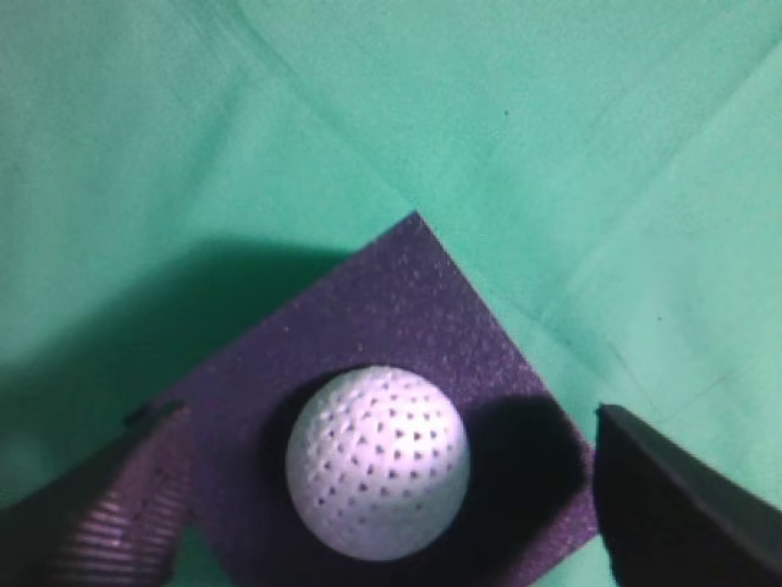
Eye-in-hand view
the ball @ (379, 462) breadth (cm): 4.0
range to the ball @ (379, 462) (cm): 12.2
